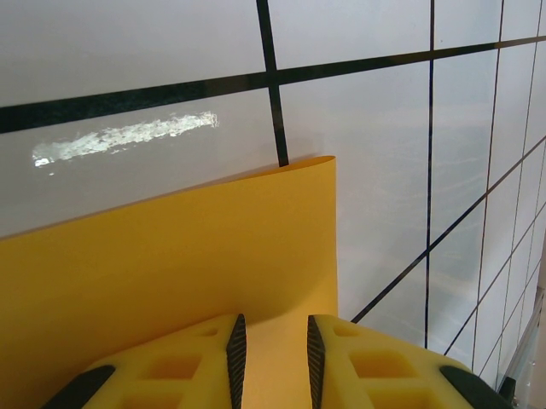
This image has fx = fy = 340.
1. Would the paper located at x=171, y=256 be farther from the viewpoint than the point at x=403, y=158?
No.
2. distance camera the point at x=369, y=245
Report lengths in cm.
I'd say 14.0 cm.
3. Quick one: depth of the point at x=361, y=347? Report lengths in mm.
It's roughly 70 mm from the lens.
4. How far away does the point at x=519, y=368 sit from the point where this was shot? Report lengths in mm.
I'd say 514 mm.
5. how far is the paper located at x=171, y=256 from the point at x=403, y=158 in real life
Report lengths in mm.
~113 mm
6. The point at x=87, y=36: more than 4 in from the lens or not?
No.
